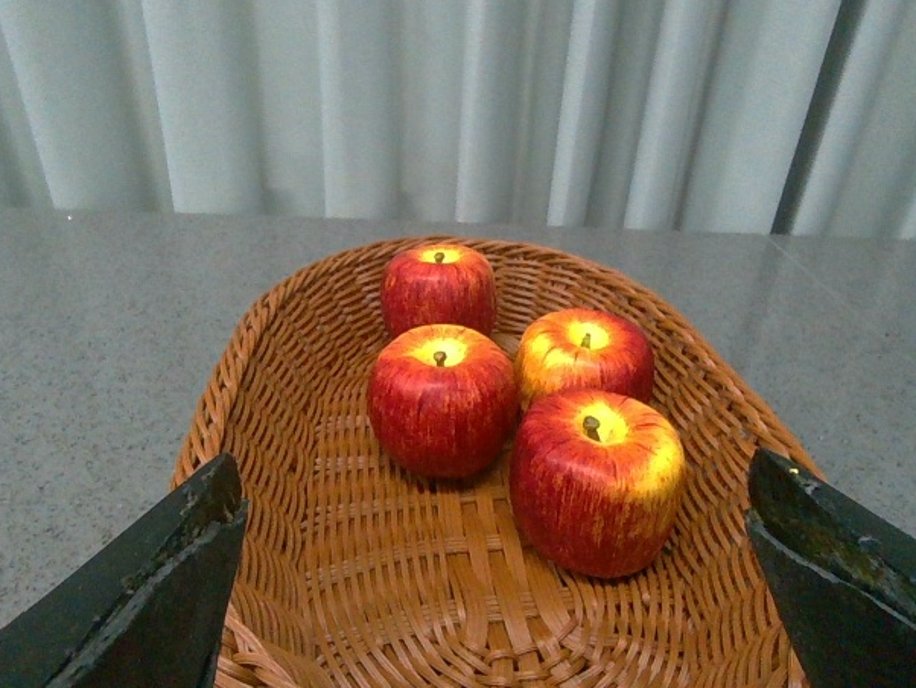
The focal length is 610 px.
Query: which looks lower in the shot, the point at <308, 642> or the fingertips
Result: the point at <308, 642>
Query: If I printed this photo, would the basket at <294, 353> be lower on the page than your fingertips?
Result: no
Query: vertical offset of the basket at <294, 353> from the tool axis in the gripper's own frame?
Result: 11.2 cm down
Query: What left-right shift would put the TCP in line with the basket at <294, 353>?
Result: 8.4 cm to the left
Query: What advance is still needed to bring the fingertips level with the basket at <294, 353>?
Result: 21.3 cm
